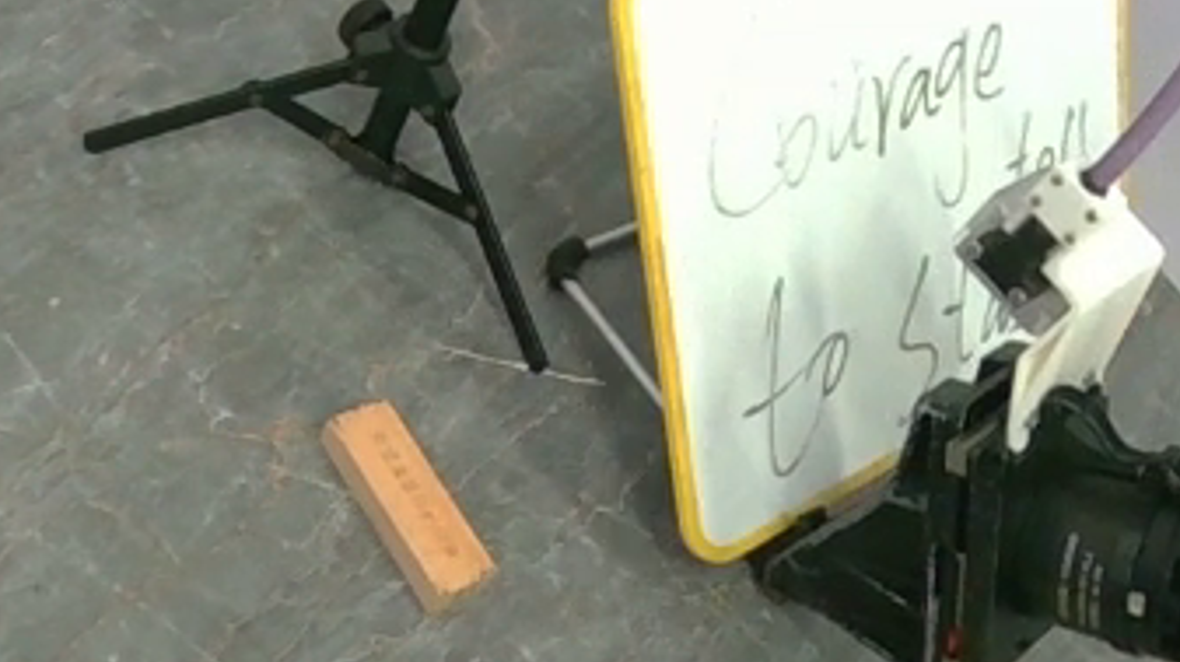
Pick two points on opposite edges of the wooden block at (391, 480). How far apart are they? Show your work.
Actual size ≈ 7.7 cm
Edges: (347, 410), (463, 593)
Size in the image = sqrt((463 - 347)^2 + (593 - 410)^2) = 217 px
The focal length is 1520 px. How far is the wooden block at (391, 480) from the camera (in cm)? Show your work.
Distance from the camera = focal length * actual size / size in the image = 1520 * 7.7 / 217 = 53.9 cm
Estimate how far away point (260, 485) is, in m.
0.516
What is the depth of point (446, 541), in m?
0.515
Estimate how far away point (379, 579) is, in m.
0.514
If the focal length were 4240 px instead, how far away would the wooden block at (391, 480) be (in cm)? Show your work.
Distance from the camera = focal length * actual size / size in the image = 4240 * 7.7 / 217 = 150.5 cm
